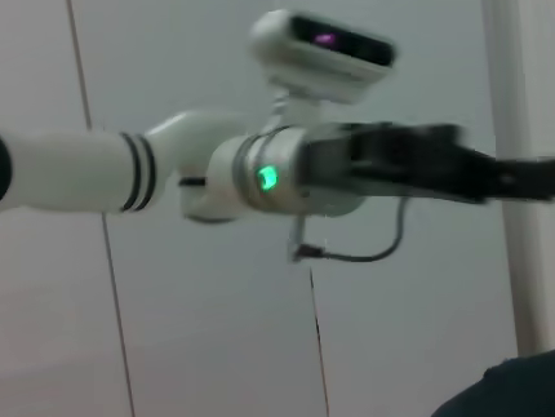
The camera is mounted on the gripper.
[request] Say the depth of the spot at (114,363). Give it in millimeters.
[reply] Close to 1604 mm.
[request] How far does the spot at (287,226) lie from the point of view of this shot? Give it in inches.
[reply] 60.3 in.
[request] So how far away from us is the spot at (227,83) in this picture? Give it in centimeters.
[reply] Around 151.0 cm.
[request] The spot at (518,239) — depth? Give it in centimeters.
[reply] Roughly 147.2 cm from the viewpoint.
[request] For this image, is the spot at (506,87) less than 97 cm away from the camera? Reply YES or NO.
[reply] NO
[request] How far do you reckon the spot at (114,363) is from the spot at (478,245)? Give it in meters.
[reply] 0.758 m
